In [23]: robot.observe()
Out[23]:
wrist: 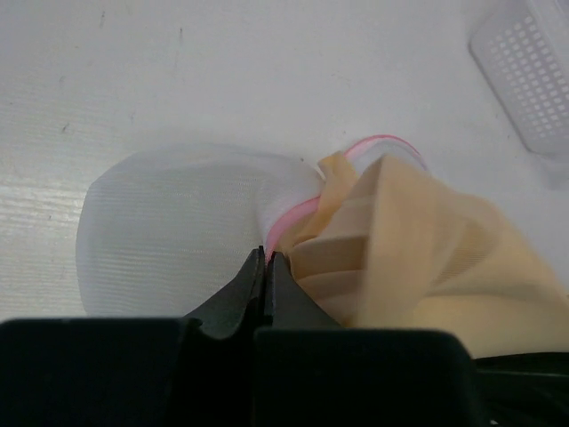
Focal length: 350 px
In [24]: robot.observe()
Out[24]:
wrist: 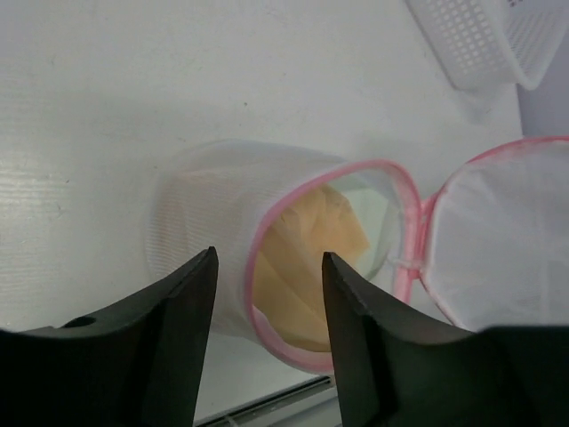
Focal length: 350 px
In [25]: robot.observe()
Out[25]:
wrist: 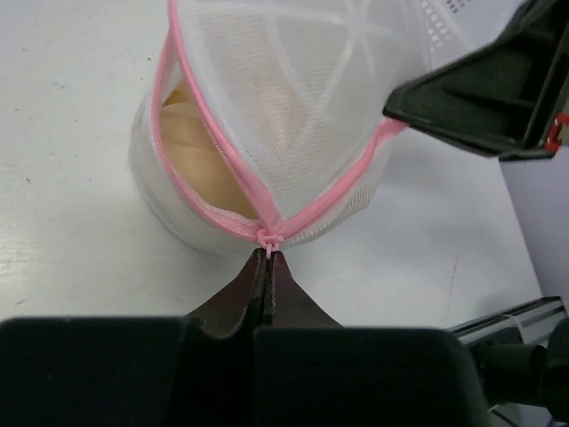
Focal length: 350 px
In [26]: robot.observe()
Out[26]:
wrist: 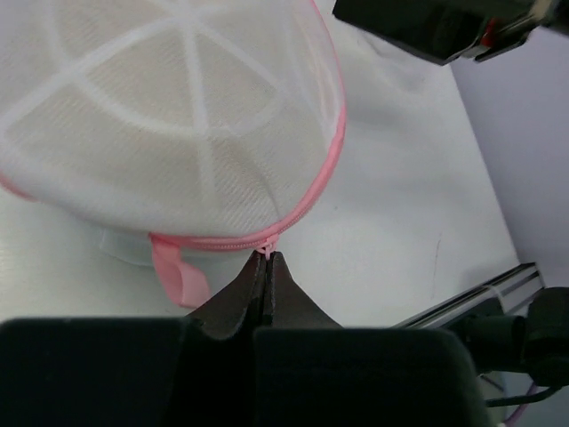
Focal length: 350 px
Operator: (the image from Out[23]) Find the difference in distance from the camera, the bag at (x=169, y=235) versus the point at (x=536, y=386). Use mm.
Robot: about 168 mm
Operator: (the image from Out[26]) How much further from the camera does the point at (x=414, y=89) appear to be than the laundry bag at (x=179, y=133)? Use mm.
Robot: about 410 mm
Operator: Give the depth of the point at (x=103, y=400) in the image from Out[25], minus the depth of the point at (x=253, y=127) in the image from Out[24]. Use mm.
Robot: -316 mm
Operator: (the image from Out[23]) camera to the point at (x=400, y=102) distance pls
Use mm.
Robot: about 419 mm
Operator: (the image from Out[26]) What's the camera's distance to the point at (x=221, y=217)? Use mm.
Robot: about 144 mm
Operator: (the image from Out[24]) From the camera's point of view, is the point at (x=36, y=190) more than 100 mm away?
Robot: yep
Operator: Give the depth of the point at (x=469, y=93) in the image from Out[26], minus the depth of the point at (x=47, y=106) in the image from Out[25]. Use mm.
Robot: 434 mm
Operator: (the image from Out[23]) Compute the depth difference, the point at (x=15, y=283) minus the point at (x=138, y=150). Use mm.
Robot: about -46 mm
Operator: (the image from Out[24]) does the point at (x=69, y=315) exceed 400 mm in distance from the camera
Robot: nope
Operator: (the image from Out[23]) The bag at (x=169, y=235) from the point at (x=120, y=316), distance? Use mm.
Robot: about 71 mm
